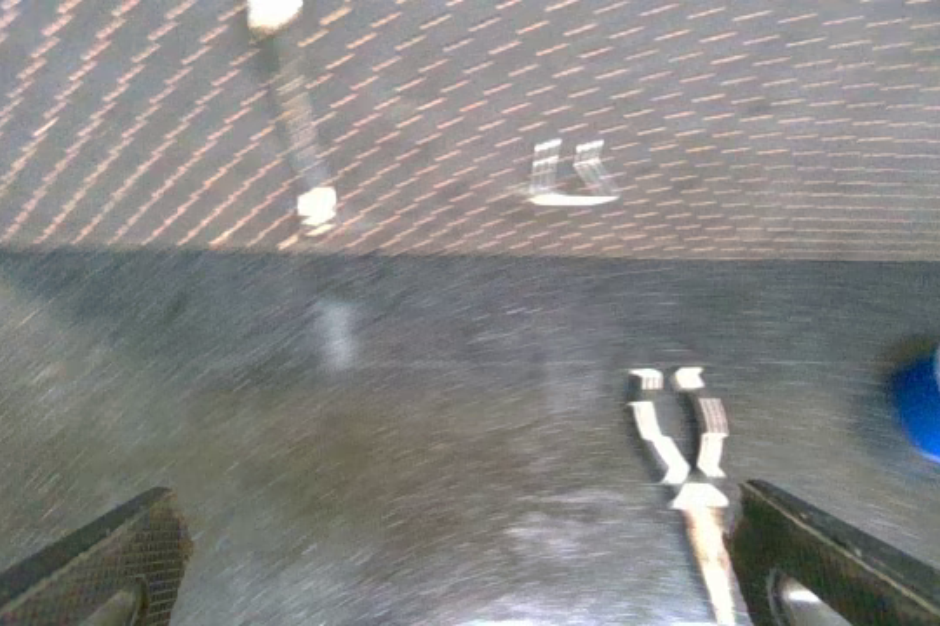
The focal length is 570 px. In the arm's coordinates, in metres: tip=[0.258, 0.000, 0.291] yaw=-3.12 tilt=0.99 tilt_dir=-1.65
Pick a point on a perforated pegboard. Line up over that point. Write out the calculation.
Perforated pegboard: at (798, 120)
Spot straight below the gripper: (397, 597)
Gap right in the picture ≈ 0.227 m
Gap up in the picture ≈ 0.274 m
Picture right, in the arm's axes = (cos(yaw), sin(yaw)) = (cos(-3.12), sin(-3.12)) = (-1.000, -0.022)
Picture up, in the arm's axes = (-sin(yaw), cos(yaw)) = (0.022, -1.000)
Move = gap right · picture right + gap up · picture up = 0.227 · (-1.000, -0.022) + 0.274 · (0.022, -1.000) = (-0.221, -0.279) m
New position = tip + move = (0.258, 0.000) + (-0.221, -0.279) = (0.037, -0.279) m
Length of the move = √((-0.221)² + (-0.279)²) = 0.356 m
Already lined up (within 0.02 m)? 0.356 ≥ 0.02, so no
